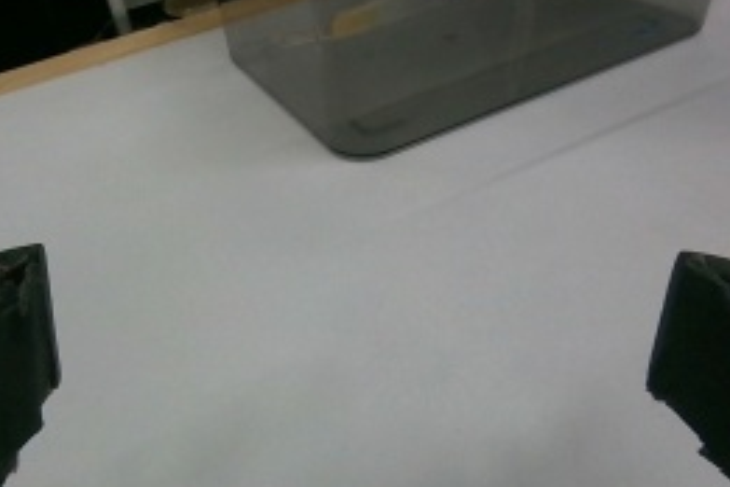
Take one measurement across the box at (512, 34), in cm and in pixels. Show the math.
Actual span ≈ 24.6 cm
Edges: (227, 34), (692, 34)
Span in the image = 692 - 227 = 465 px
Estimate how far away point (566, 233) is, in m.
0.220
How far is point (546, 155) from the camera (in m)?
0.257
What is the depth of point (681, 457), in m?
0.153
